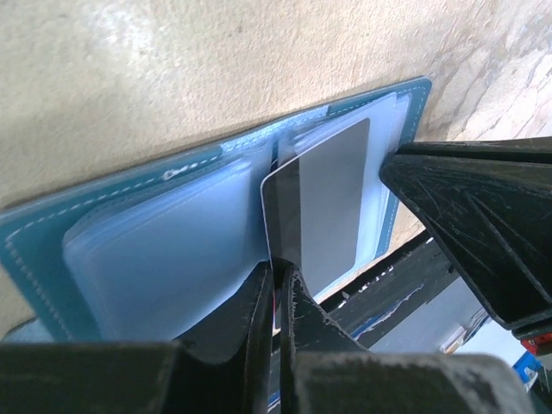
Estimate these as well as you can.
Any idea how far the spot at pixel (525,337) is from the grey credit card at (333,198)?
89 mm or so.
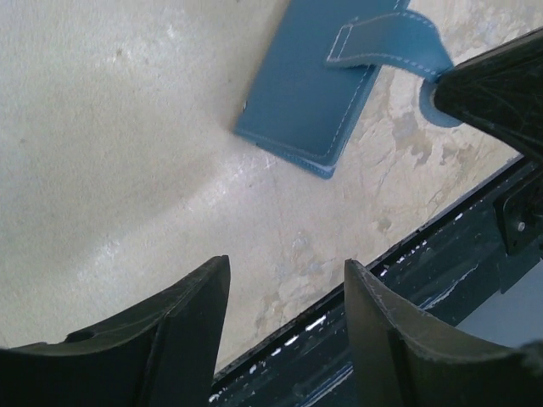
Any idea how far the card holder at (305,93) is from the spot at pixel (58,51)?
116 mm or so.
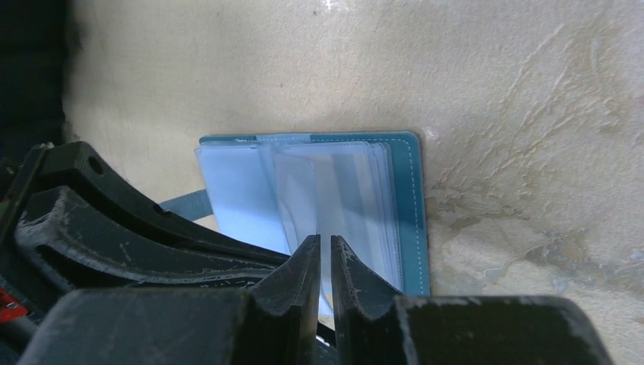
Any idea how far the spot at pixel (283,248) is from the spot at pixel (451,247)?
112 mm or so.
